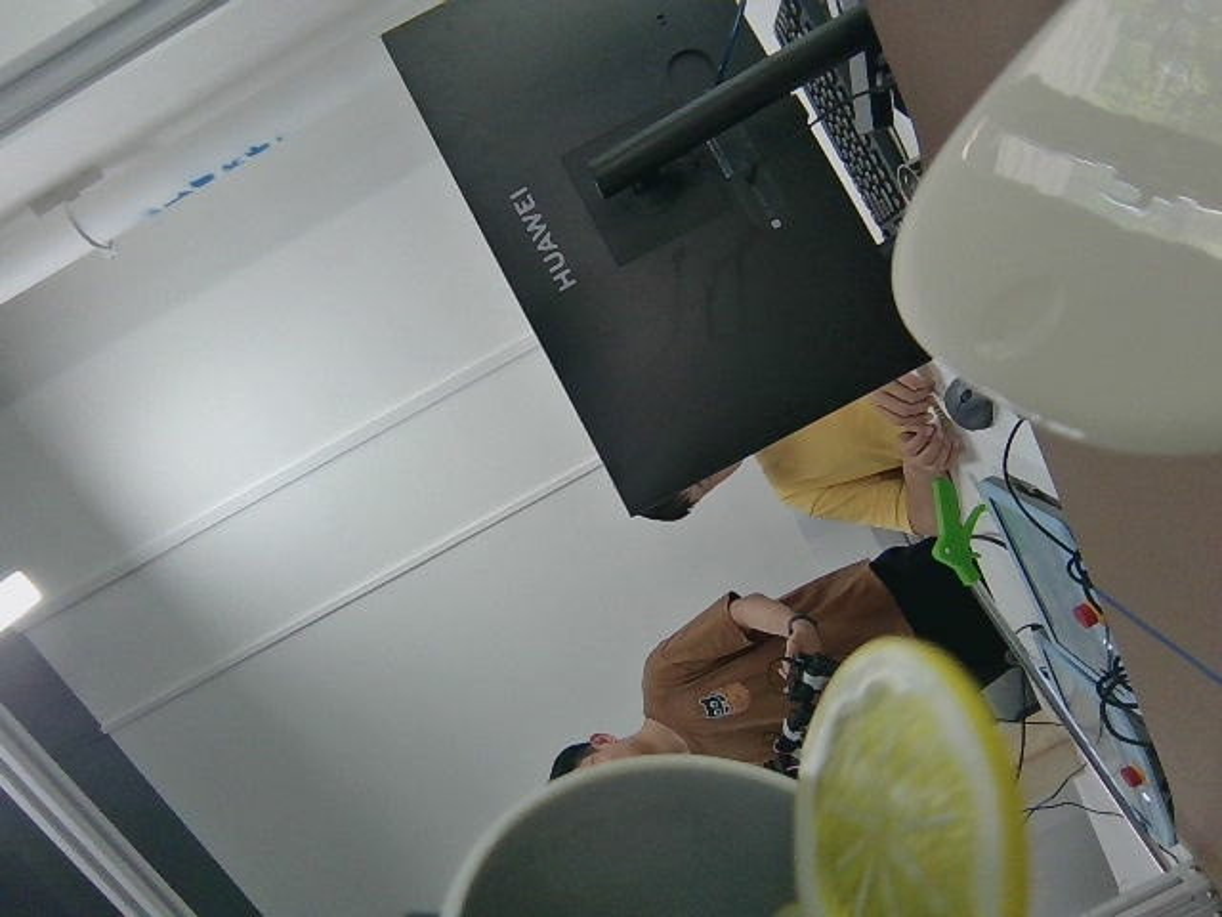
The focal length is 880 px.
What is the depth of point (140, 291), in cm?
258.7
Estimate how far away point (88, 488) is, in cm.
270.5
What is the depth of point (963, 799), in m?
0.158
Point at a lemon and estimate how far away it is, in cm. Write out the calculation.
Pixel: (909, 826)
Edges: (799, 777), (1012, 777)
Size in the image = 1012 − 799 = 213 px
Actual size ≈ 4.1 cm
Distance = focal length × actual size / size in the image = 880 × 4.1 / 213 = 16.9 cm
